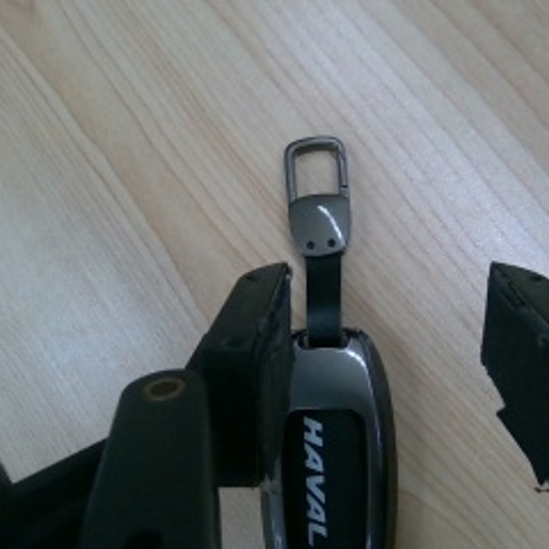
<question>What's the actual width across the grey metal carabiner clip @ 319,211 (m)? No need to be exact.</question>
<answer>0.02 metres</answer>
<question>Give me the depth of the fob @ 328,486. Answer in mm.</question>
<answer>148 millimetres</answer>
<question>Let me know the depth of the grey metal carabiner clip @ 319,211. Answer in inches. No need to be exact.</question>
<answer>6 inches</answer>
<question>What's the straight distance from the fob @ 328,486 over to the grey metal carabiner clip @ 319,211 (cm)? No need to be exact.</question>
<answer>9 centimetres</answer>
